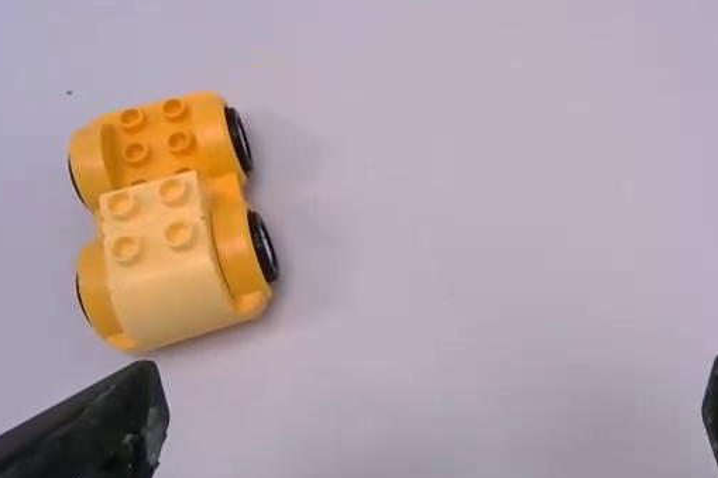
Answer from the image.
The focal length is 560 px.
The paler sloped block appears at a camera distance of 0.171 m.
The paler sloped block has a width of 0.053 m.
